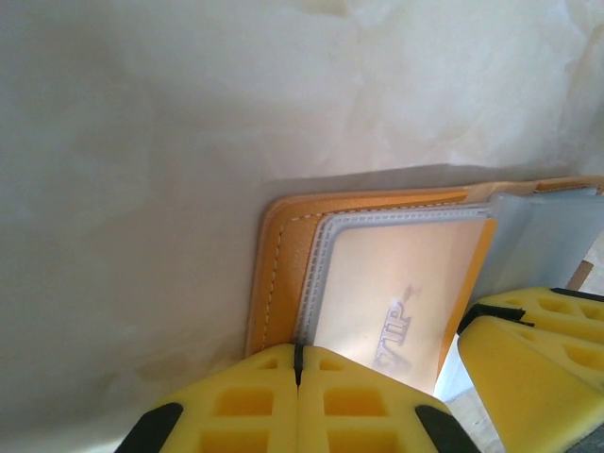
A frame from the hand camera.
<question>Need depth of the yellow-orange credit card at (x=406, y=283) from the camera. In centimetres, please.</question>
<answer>10.0 centimetres</answer>
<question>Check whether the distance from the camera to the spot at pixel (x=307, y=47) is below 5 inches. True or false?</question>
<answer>true</answer>
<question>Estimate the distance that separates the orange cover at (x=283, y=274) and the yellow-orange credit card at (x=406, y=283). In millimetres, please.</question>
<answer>39 millimetres</answer>
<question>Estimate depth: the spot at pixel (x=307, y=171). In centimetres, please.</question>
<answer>7.5 centimetres</answer>
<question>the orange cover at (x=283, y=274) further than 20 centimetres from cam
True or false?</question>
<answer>false</answer>
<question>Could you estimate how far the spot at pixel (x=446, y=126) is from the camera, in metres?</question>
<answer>0.093 metres</answer>
